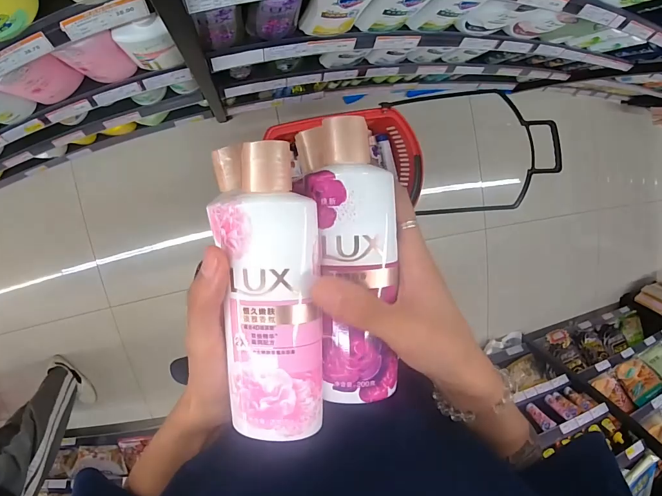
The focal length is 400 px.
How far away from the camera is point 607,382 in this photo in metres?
1.29

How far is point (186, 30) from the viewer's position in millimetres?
431

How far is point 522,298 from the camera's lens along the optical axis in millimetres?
1753

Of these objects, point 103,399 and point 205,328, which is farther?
point 103,399

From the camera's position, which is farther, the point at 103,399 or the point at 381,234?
the point at 103,399

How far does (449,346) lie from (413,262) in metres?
0.05

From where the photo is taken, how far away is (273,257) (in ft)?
0.67

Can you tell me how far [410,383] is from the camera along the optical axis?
312mm

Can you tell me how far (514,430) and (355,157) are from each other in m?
0.28

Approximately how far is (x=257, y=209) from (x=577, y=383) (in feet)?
5.39

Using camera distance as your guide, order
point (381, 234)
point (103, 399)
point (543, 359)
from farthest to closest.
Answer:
point (543, 359)
point (103, 399)
point (381, 234)

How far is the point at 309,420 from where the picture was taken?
0.724 feet

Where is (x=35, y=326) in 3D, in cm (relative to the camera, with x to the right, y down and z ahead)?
(-126.7, 30.5, 133.3)

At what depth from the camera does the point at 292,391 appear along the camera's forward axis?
214 mm

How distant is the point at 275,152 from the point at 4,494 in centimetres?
105.5

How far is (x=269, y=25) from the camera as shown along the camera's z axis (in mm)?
573

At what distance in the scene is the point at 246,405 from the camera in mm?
217

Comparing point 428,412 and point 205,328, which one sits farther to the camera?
point 428,412

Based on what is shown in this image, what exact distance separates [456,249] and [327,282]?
149.6 centimetres

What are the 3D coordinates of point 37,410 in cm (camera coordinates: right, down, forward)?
(-101.7, 54.4, 101.3)

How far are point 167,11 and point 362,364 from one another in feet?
1.29

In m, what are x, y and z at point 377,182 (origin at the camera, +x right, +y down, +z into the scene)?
(0.027, -0.038, 0.225)

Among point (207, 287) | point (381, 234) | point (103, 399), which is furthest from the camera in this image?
point (103, 399)
